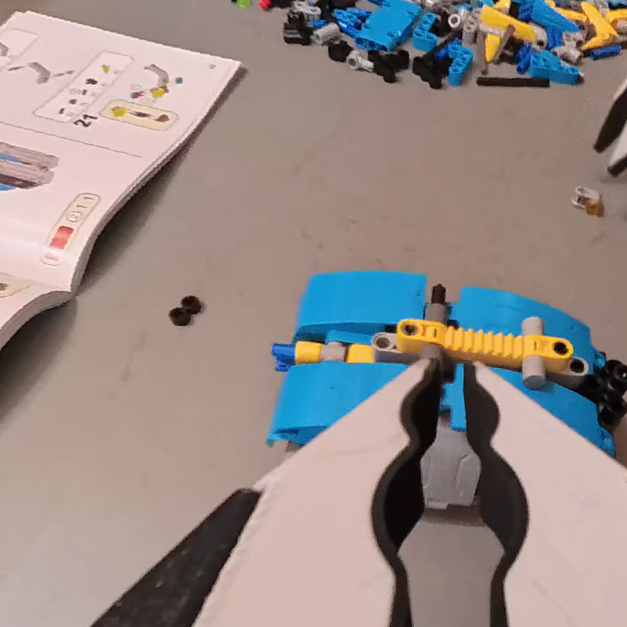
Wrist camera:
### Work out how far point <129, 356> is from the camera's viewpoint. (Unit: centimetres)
Approximately 27.4 centimetres.

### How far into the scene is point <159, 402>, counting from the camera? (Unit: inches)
Approximately 10.1 inches.

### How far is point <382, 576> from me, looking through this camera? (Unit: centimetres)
Approximately 7.5 centimetres.

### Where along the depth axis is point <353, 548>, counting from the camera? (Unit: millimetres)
Approximately 80 millimetres.

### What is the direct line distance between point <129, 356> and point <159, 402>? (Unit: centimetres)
Approximately 2.7 centimetres.

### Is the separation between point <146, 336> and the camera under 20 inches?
Yes.

